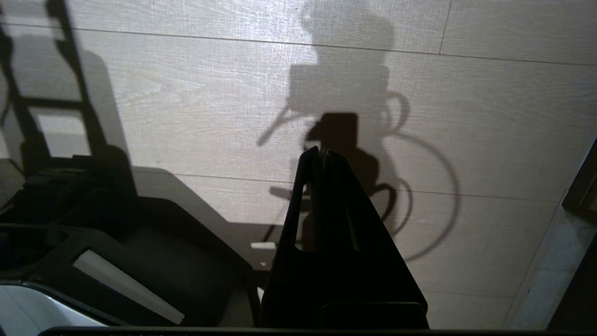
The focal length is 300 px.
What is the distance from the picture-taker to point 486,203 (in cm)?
46.5

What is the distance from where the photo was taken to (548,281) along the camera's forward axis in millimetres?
526

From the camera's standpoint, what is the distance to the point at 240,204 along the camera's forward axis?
1.558 ft

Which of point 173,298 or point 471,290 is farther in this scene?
point 471,290

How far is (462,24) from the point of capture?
0.366 metres

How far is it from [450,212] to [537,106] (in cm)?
18.7

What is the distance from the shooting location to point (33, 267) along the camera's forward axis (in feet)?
0.797

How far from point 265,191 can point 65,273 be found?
0.865 feet

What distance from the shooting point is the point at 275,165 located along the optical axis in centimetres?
44.7

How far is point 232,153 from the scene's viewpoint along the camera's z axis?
440 mm

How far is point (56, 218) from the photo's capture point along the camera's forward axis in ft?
1.149

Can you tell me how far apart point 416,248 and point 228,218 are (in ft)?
1.031

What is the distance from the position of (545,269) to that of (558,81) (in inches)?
12.83

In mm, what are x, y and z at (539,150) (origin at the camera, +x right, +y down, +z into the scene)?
(343, -25, 429)

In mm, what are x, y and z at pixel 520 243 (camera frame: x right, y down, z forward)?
(363, 124, 494)

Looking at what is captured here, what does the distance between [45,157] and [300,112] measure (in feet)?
1.280

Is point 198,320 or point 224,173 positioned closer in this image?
point 198,320

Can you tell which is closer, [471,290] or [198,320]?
[198,320]

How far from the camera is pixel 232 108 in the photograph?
414 mm

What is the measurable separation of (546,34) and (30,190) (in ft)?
2.154

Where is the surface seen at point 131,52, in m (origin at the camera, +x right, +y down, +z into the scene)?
(-0.219, -0.150, 0.387)
